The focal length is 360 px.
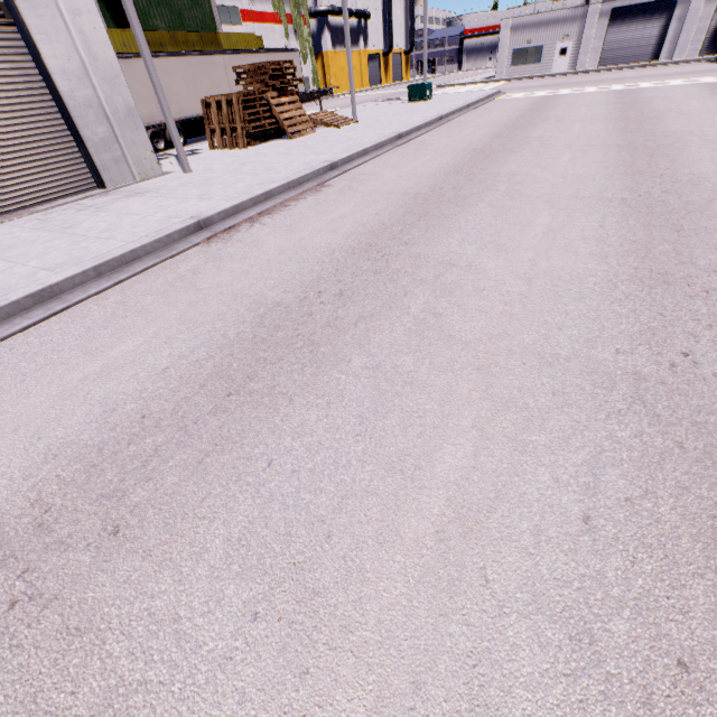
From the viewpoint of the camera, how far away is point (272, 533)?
7.25 feet

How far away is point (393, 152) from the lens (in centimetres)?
1198

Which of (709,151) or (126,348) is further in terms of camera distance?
(709,151)

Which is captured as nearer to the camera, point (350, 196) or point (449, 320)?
point (449, 320)

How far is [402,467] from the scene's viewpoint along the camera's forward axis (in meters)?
2.48

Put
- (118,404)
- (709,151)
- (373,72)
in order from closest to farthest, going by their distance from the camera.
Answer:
(118,404) → (709,151) → (373,72)

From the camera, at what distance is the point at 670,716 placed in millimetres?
1451

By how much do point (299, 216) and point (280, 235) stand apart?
107 centimetres

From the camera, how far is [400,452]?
2.59 m

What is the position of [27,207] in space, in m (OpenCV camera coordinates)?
(-9.02, -4.10, 9.77)

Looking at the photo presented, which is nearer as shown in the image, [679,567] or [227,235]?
[679,567]

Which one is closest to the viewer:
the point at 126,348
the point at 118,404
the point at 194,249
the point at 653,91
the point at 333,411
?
the point at 333,411

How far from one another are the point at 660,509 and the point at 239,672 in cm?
244

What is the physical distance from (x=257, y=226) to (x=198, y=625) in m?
6.71

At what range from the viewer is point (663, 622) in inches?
66.4

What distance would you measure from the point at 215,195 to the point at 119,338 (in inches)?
221

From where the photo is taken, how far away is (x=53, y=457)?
288cm

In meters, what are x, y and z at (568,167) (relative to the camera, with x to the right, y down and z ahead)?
(4.84, -4.40, 8.27)

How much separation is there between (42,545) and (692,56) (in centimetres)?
5393

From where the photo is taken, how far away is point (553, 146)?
10.3 meters

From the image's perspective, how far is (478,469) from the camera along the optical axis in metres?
2.41

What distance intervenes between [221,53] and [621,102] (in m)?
20.9

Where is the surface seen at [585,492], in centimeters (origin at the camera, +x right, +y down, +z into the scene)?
(140, 83, 221)
